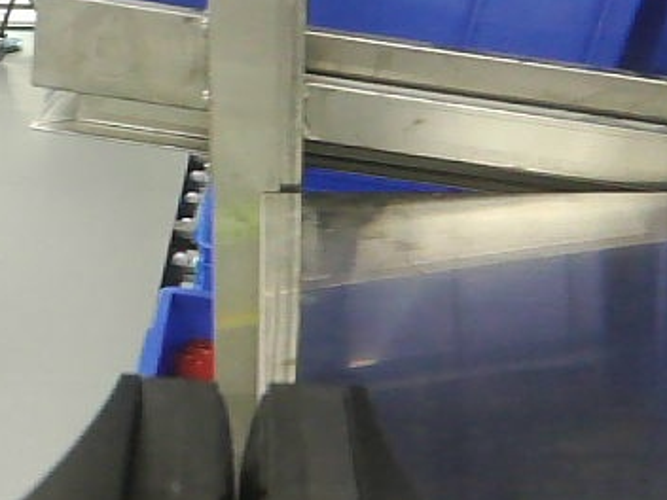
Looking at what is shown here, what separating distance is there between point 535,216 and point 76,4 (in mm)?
333

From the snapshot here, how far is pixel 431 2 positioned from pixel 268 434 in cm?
67.6

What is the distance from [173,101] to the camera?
2.140 ft

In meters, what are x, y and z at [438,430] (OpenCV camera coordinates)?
(0.040, 0.069, 0.371)

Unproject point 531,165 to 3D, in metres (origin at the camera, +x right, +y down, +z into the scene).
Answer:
(0.134, -0.058, 0.666)

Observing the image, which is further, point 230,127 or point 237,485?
point 230,127

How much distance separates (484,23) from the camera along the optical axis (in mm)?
750

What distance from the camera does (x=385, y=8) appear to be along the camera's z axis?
737 mm

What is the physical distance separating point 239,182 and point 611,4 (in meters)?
0.332

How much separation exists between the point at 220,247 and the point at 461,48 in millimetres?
227

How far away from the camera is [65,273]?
2.011 meters

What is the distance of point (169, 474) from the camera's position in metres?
0.097

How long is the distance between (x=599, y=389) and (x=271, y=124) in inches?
11.52

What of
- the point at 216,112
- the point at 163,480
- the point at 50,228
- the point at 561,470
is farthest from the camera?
the point at 50,228

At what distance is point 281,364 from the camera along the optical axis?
42.6 cm

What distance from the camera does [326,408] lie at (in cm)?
10.8

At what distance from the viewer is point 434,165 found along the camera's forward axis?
670mm

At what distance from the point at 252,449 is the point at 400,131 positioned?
55.0 centimetres

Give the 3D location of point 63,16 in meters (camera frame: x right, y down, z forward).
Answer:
(-0.184, -0.161, 0.627)

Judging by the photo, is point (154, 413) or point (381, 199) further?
point (381, 199)

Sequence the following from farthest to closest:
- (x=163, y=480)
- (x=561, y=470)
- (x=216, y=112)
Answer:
(x=216, y=112) > (x=561, y=470) > (x=163, y=480)

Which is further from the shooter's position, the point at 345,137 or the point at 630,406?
the point at 345,137

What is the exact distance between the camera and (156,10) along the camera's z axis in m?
0.633
